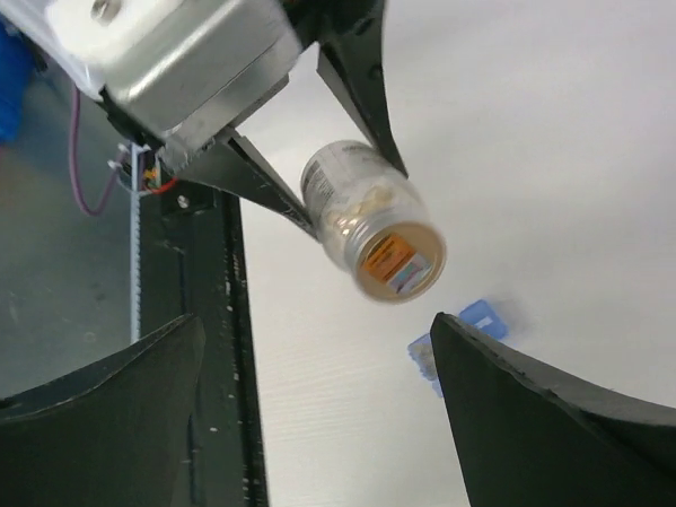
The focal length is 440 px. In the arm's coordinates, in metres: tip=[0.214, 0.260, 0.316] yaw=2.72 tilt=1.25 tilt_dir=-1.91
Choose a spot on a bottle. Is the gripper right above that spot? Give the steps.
Bottle: pixel (376, 230)
Spot straight below the gripper: (396, 397)
Error right in the image: about 0.020 m (measured in the arm's xy plane; from this camera angle, the point appears left of the landing spot)
Error up in the image: about 0.038 m
Image right, in the arm's axes = (cos(yaw), sin(yaw)) = (cos(2.72), sin(2.72)) = (-0.912, 0.409)
Image up, in the arm's axes = (-sin(yaw), cos(yaw)) = (-0.409, -0.912)
Move = error right * image right + error up * image up = 0.020 * (-0.912, 0.409) + 0.038 * (-0.409, -0.912) = (-0.034, -0.026) m
New position = tip + move = (0.214, 0.260) + (-0.034, -0.026) = (0.180, 0.234) m
Distance to move = sqrt((-0.034)^2 + (-0.026)^2) = 0.043 m
Lined up (within 0.02 m)? 0.043 >= 0.02, so no
